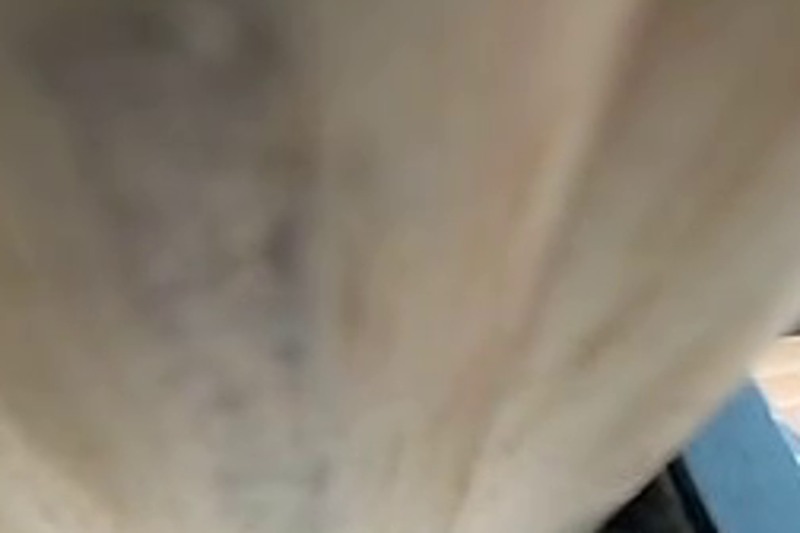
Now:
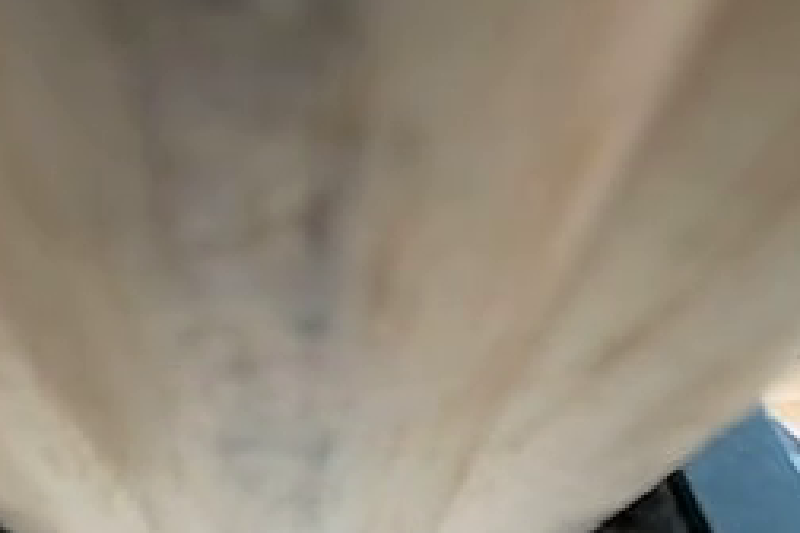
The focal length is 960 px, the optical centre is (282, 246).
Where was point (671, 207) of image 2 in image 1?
moved
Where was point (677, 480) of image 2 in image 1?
on the gripper
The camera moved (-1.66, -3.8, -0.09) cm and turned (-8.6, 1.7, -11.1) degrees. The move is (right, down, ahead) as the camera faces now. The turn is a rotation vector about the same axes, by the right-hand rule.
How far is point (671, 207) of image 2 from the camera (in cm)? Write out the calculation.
In image 1: it moved, so can't triangulate
Estimated depth: about 4.8 cm
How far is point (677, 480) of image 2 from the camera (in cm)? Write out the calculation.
In image 1: it moves with the camera, so can't triangulate
Estimated depth: about 6.3 cm
